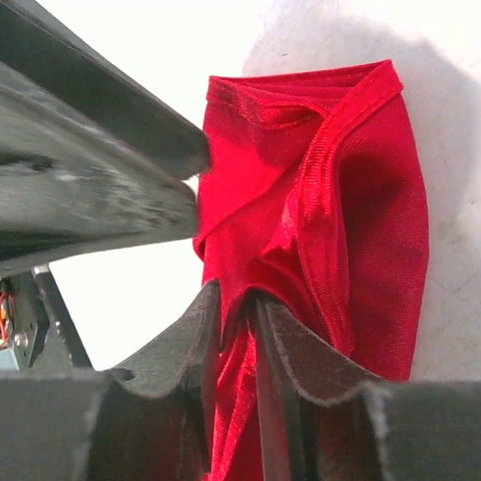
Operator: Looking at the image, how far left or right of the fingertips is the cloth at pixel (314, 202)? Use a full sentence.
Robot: Laterally, the cloth lies away from the gripper tips by 1.9cm right.
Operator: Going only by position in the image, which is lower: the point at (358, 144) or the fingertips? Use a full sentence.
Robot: In the image, the fingertips appear lower than the point at (358, 144).
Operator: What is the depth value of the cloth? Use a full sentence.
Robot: The z-distance from the camera to the cloth is 10.7cm.
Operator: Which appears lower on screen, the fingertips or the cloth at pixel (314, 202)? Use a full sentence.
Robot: In the frame, the fingertips appear lower than the cloth at pixel (314, 202).
